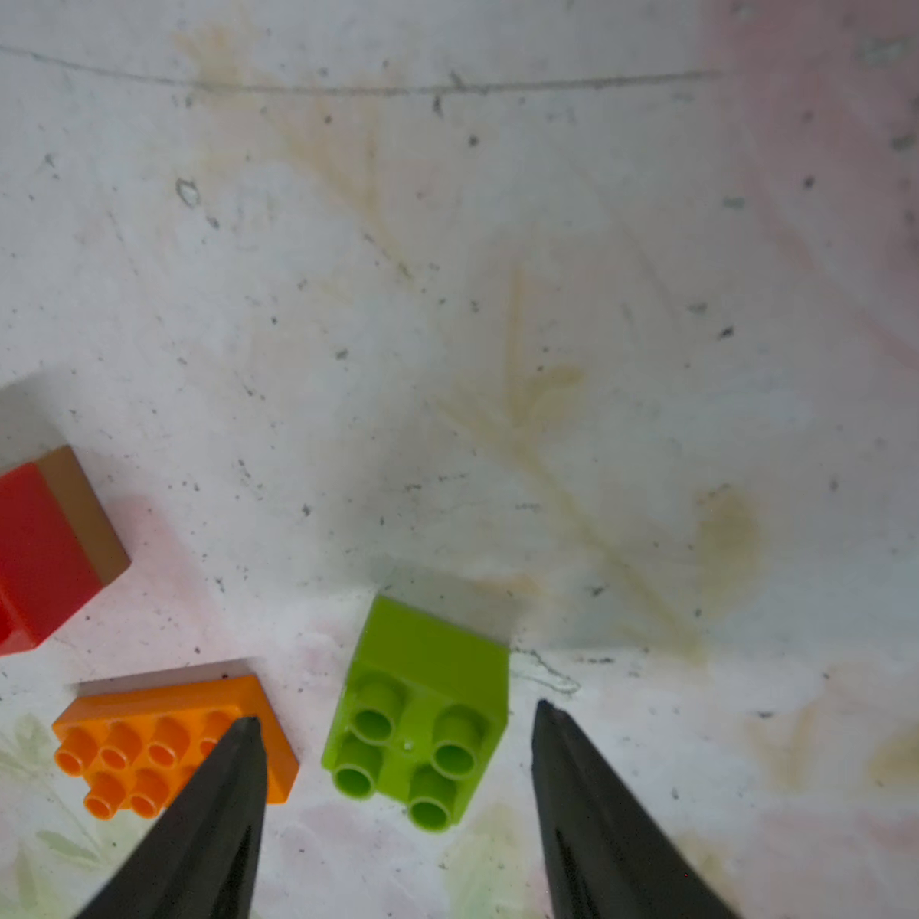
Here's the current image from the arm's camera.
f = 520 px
What distance separates the orange brick at [138, 738] from the green square lego brick at [420, 722]? Roughly is fine. Reply in plain English.
The actual distance between the orange brick at [138, 738] and the green square lego brick at [420, 722] is close to 3 inches.

How wide do my fingers need to spread to hold the green square lego brick at [420, 722]? Roughly is fine. Reply in plain English.
The real width of the green square lego brick at [420, 722] is roughly 1 inch.

